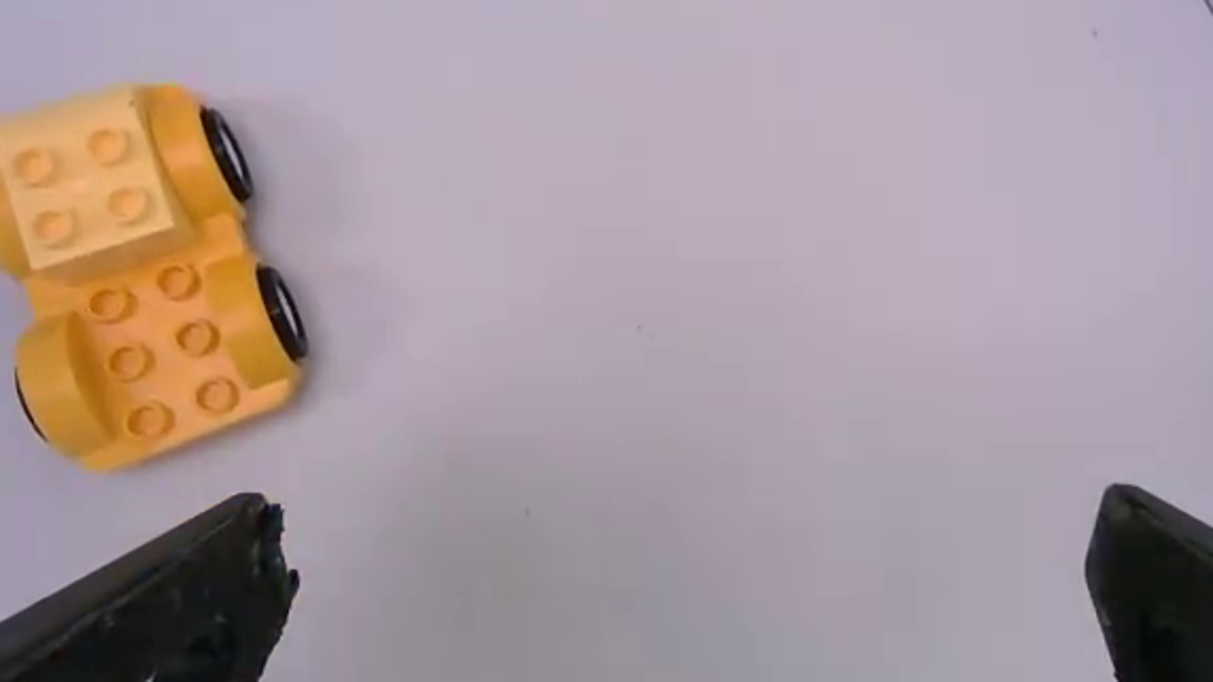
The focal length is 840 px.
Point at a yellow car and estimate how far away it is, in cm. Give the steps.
Position in the image: (166, 338)
Opposite edges: (74, 100), (187, 440)
Span in the image = √((187 − 74)² + (440 − 100)²) = 358 px
True span ≈ 8.9 cm
Distance from the camera = focal length × true span ÷ span in the image = 840 × 8.9 ÷ 358 = 20.9 cm
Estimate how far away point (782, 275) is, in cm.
27.0
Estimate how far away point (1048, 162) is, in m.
0.304
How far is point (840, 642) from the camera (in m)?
0.246
